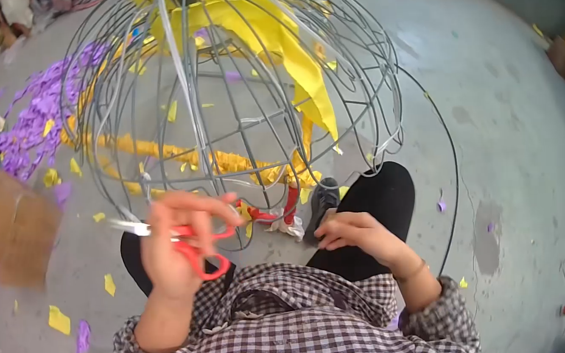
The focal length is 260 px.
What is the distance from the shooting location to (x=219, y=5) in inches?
14.49

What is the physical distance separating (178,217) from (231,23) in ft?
1.104

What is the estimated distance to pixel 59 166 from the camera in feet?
3.529

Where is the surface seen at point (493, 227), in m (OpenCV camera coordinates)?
(1.100, 0.234, 1.003)

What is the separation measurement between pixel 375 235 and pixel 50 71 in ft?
7.805

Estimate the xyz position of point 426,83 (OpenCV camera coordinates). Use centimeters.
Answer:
(85.7, -55.0, 129.8)

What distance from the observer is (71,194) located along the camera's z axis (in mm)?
1005

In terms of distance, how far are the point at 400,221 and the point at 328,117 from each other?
0.914ft

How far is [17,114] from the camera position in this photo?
3.886 feet

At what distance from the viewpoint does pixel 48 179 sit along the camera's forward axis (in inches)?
39.95

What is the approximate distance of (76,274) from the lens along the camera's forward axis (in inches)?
33.26

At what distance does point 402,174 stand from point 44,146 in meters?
1.791

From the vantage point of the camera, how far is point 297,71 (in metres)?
0.435

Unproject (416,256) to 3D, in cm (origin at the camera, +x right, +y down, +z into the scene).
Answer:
(21.4, 12.1, 36.0)

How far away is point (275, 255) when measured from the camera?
94.7cm

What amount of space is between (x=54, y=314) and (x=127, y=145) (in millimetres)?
1046

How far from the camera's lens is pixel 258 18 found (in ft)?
1.345
